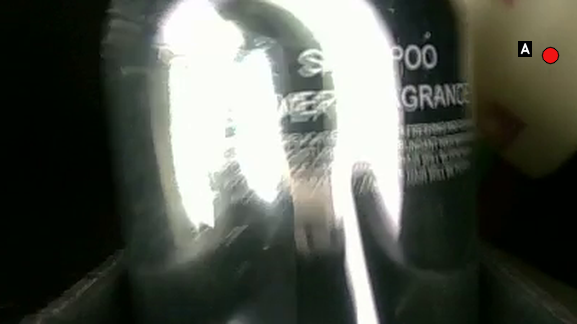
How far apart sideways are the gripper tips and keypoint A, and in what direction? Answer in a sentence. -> The side-to-side move that centers the gripper on keypoint A is 9.0 centimeters to the right.
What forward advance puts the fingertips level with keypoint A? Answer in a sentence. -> Measured along the approach axis, the fingertips are short of keypoint A by 8.4 centimeters.
